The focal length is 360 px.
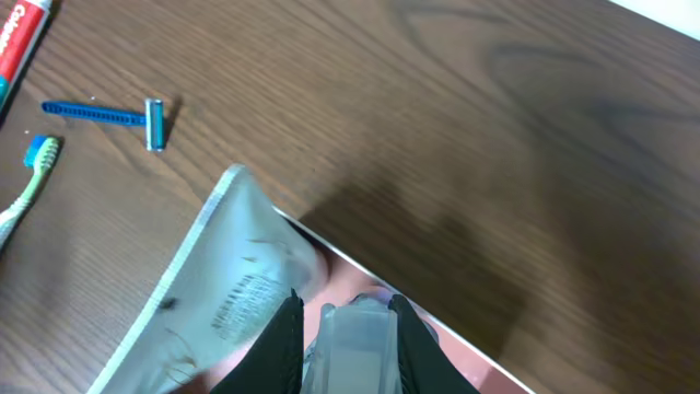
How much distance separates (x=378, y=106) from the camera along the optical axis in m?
0.31

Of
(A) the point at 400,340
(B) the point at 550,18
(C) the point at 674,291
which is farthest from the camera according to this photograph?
(B) the point at 550,18

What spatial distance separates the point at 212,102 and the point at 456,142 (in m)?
0.22

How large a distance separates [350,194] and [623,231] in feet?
0.74

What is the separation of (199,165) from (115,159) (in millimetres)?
76

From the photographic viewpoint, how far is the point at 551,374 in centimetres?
26.7

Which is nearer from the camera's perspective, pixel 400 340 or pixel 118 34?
pixel 400 340

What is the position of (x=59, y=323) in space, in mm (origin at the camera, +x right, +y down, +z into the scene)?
(-231, 103, 283)

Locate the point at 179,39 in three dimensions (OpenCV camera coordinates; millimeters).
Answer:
(-155, -144, 327)

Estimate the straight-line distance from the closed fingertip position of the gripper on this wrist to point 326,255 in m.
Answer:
0.19

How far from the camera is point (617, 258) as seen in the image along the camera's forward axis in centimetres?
28.1

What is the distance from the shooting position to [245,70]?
0.32m

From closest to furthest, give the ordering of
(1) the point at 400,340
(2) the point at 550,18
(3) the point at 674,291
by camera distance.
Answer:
(1) the point at 400,340 < (3) the point at 674,291 < (2) the point at 550,18

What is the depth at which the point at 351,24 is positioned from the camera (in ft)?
1.07

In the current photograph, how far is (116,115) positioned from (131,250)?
11.9 cm

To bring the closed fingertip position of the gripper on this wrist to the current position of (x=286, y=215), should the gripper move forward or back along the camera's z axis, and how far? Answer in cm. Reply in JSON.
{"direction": "forward", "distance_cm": 19.7}

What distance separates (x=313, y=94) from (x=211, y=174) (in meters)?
0.11

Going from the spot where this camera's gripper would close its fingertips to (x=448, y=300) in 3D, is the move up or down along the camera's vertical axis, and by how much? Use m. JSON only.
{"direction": "down", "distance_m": 0.048}

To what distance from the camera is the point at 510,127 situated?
0.30m

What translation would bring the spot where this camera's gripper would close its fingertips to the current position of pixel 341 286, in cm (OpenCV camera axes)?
(-0.4, 3.8, 18.8)

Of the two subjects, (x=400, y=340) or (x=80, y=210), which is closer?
(x=400, y=340)

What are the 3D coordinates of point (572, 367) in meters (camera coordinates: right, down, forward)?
(0.172, 0.131, 0.268)

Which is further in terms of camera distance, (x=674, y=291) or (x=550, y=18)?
(x=550, y=18)

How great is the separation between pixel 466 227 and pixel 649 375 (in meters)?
0.17

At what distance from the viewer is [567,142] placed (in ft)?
0.98

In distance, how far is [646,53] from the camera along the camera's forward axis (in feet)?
1.02

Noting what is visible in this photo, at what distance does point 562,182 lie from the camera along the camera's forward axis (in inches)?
11.57
